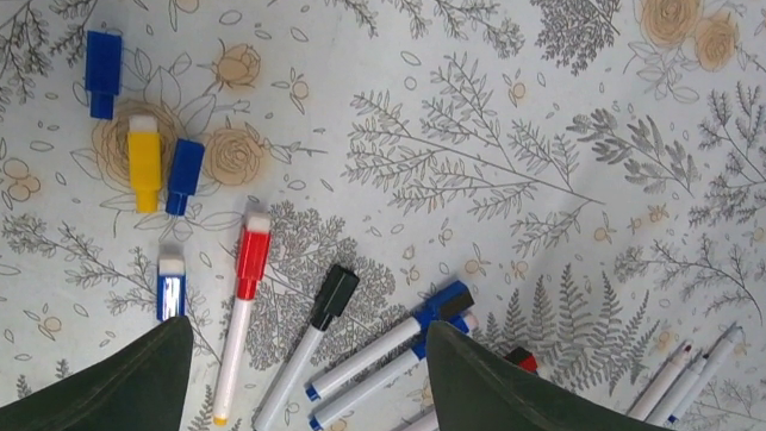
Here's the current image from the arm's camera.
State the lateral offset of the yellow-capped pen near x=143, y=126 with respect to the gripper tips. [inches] 2.8in to the left.
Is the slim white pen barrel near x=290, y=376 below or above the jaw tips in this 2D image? Below.
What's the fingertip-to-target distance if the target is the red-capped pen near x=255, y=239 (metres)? 0.099m.
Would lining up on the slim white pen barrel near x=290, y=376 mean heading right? No.
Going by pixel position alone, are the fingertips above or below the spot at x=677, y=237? Below.
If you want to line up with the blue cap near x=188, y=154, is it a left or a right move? Left.
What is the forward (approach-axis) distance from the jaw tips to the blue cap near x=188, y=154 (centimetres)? 9.6cm.
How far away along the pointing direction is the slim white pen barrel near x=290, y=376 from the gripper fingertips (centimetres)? 4.9cm.
